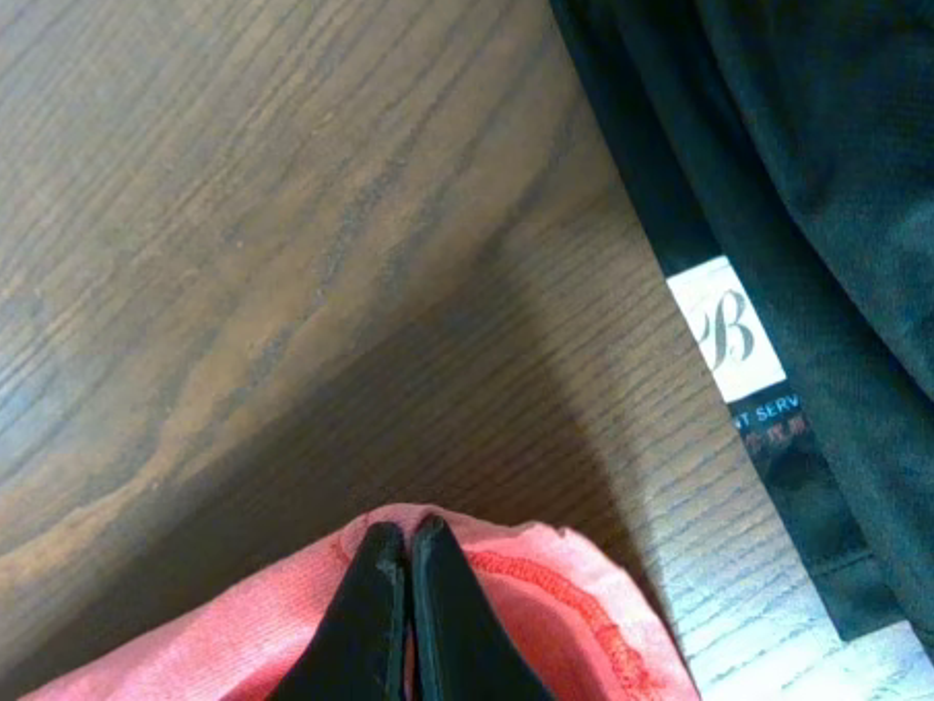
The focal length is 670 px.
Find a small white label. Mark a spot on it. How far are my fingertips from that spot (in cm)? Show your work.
Where the fingertips would meet: pixel (402, 572), depth ≈ 9.5 cm
Small white label: pixel (710, 295), depth ≈ 17.9 cm
Ahead = object depth - fingertip depth = 17.9 - 9.5 = 8.4 cm
Right of the fingertips ≈ 8.3 cm
Down from the fingertips ≈ -4.3 cm
Total distance = √(ahead² + right² + down²) = √(8.4² + 8.3² + (-4.3)²) = 12.6 cm
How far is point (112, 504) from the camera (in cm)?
26.4
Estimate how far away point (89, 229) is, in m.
0.272
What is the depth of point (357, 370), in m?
0.223
